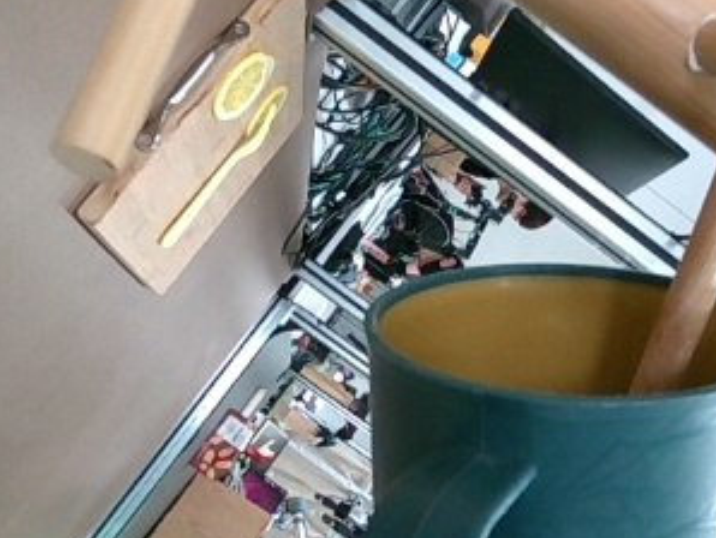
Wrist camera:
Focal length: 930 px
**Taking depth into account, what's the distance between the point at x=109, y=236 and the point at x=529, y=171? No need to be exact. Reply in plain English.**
The real-world distance between the point at x=109, y=236 and the point at x=529, y=171 is approximately 35 centimeters.

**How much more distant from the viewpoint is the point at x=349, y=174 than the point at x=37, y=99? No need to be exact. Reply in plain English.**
The front-to-back separation from the point at x=37, y=99 back to the point at x=349, y=174 is 112 centimeters.

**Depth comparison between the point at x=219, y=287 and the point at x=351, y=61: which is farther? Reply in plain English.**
In terms of distance to the camera, between the point at x=219, y=287 and the point at x=351, y=61 the larger belongs to the point at x=219, y=287.

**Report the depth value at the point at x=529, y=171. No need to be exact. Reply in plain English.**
From the lens, the point at x=529, y=171 is about 82 centimeters away.

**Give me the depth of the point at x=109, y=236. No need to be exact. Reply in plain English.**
The camera's distance to the point at x=109, y=236 comes out to 70 centimeters.

